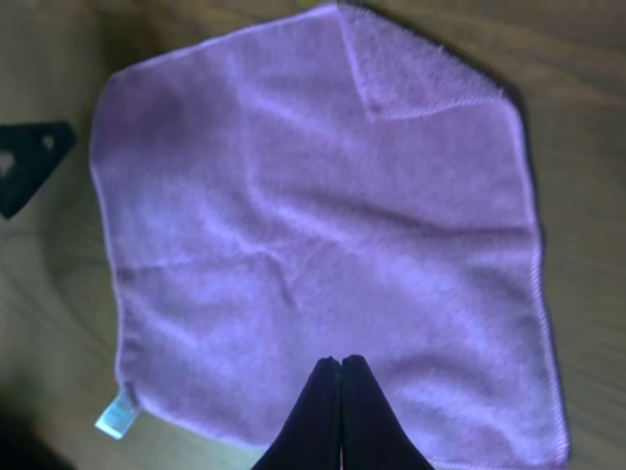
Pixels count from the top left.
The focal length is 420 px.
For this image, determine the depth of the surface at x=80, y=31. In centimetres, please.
34.7 cm
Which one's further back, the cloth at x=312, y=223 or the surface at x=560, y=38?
The cloth at x=312, y=223
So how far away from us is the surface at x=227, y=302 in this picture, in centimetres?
30.1 cm
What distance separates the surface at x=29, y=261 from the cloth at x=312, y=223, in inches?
10.8 in
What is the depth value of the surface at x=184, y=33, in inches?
12.1 in
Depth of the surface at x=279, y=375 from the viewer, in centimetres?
28.6 cm
